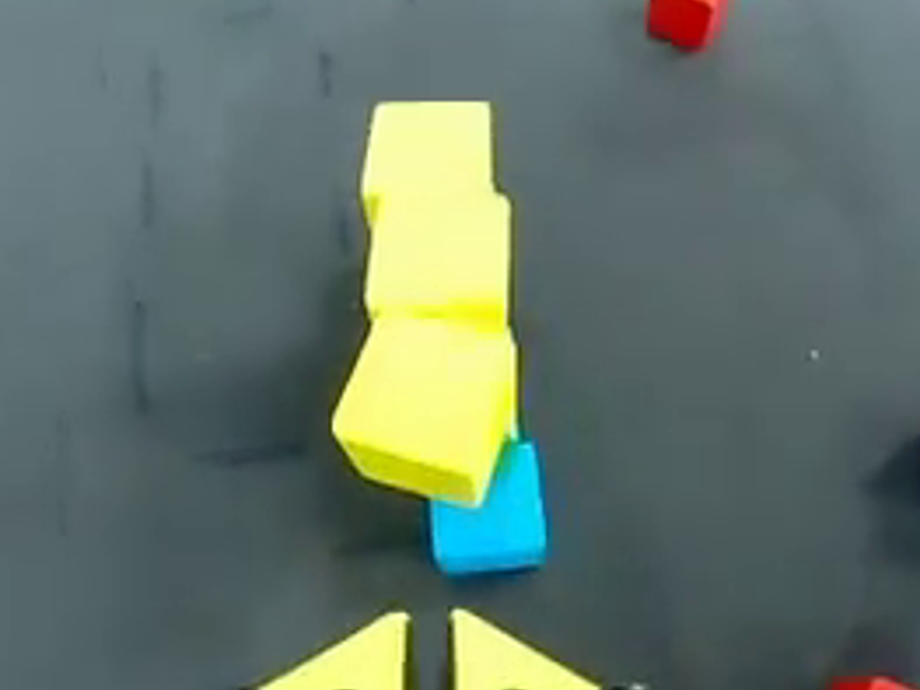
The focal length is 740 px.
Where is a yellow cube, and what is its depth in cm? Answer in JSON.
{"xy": [428, 404], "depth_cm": 14.7}
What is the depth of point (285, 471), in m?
0.238
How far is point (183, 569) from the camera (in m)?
0.225
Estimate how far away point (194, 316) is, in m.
0.268
